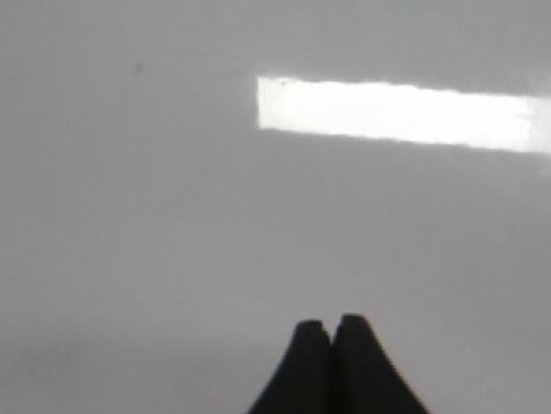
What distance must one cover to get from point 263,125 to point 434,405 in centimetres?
12.7

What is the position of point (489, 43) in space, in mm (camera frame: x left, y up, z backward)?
(-92, 71, -282)

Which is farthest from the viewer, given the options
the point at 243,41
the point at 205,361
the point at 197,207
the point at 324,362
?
the point at 243,41

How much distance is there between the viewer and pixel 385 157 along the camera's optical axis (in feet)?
0.880

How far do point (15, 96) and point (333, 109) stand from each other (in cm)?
13.1

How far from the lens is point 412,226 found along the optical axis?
0.257 metres

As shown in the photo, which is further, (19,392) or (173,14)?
(173,14)

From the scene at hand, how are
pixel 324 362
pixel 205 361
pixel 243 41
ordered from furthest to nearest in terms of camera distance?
pixel 243 41, pixel 205 361, pixel 324 362

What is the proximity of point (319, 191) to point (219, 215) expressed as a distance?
4.0 cm

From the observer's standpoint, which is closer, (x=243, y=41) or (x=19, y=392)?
(x=19, y=392)

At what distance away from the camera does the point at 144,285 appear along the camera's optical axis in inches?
10.11

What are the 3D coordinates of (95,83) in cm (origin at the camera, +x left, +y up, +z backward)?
(7.5, 5.2, -28.9)

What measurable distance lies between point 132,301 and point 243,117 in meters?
0.085

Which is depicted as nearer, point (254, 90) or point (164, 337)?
point (164, 337)

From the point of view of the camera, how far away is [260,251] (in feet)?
0.848

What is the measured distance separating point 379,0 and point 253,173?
99mm

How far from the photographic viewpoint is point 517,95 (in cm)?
27.2

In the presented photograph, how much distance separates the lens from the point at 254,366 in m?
0.243

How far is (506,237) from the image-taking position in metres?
0.252

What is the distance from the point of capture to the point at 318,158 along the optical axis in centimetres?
27.0

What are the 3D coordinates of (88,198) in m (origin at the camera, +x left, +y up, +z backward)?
(0.072, 0.003, -0.270)

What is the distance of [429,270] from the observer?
0.250 meters

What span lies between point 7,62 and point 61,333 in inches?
4.72
